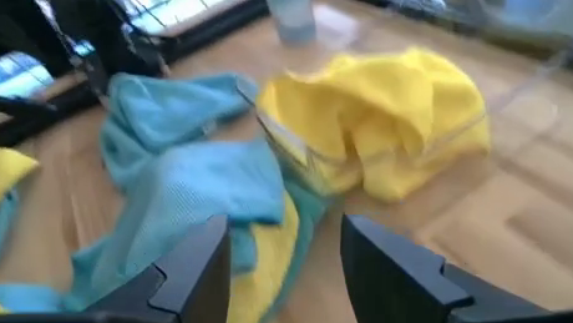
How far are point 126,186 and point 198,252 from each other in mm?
395

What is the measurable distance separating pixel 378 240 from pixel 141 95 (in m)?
0.475

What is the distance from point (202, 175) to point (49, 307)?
0.619ft

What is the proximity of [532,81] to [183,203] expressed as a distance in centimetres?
36.8

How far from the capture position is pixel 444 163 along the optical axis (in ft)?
1.144

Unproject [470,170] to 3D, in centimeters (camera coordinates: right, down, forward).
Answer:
(15.4, 0.7, 35.4)

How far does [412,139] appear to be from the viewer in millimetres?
331

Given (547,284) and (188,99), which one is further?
(188,99)

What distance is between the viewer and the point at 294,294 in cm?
30.7

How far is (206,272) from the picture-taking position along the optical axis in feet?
0.232

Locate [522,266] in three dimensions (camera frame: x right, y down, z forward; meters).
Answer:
(0.158, 0.071, 0.285)

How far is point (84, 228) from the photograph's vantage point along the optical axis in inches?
16.34

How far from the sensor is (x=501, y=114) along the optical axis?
39.5 centimetres

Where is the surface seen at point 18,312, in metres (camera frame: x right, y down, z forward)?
(-0.216, 0.121, 0.304)

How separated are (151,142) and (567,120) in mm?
412

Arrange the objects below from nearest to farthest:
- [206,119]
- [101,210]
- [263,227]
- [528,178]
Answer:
1. [263,227]
2. [528,178]
3. [101,210]
4. [206,119]

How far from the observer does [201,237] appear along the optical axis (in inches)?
3.37

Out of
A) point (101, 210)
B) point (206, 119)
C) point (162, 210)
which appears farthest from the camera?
point (206, 119)

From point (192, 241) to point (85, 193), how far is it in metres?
0.435

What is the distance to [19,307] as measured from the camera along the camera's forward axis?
310 millimetres

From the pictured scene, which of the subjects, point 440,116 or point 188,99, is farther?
point 188,99

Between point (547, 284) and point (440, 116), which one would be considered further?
point (440, 116)

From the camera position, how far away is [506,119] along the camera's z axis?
38.8 cm
